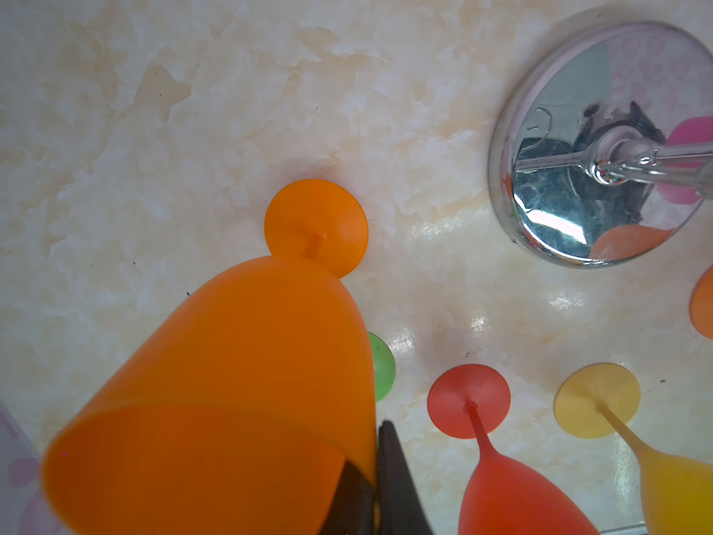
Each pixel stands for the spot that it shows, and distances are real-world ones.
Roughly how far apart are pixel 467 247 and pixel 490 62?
117mm

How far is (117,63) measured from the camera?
0.693ft

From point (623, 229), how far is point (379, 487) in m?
0.232

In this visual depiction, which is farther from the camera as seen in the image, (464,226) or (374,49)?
(464,226)

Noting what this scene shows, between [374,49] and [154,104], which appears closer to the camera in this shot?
[374,49]

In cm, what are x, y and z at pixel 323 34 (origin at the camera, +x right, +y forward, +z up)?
(-2.1, 19.7, 14.2)

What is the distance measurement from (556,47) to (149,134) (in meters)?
0.284

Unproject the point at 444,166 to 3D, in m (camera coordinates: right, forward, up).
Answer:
(0.064, 0.213, 0.068)

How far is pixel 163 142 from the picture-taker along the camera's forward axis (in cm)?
22.4

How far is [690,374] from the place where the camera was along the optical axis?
0.801 ft

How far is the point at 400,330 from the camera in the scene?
252 mm

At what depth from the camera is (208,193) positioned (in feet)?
0.759

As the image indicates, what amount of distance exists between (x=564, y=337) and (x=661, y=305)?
0.078 m

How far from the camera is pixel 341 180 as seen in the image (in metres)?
0.221

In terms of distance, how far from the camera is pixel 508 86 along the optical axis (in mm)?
196

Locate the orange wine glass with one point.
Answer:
(252,370)

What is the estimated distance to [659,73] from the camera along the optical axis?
0.170m

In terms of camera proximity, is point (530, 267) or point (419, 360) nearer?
point (530, 267)
